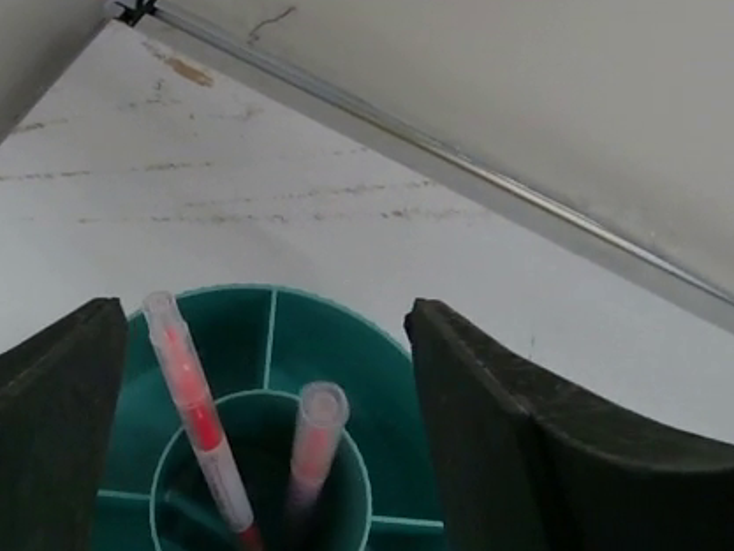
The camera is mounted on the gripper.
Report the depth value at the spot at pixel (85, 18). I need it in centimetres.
41.0
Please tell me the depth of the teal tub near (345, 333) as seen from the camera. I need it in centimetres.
25.3
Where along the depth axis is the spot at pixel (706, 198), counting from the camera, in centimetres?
38.1
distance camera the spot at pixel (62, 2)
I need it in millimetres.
382
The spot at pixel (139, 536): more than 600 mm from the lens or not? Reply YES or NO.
NO.
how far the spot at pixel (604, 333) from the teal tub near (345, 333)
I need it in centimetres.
18.6
